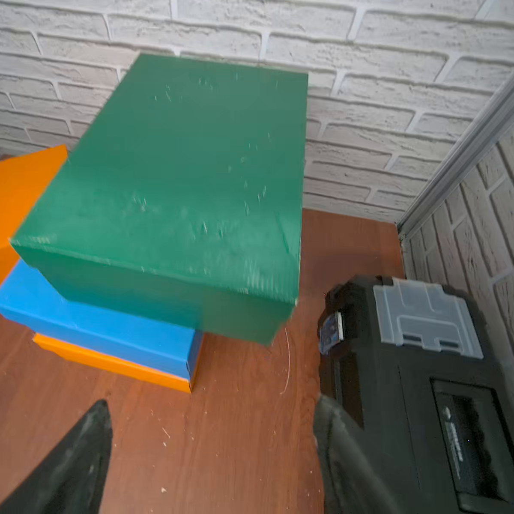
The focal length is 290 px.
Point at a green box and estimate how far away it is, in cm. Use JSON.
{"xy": [159, 231], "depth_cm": 25.7}
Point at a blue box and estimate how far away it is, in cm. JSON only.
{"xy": [159, 345], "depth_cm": 32.9}
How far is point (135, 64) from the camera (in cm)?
41.4
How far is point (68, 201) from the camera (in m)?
0.27
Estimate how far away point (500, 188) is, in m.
0.48
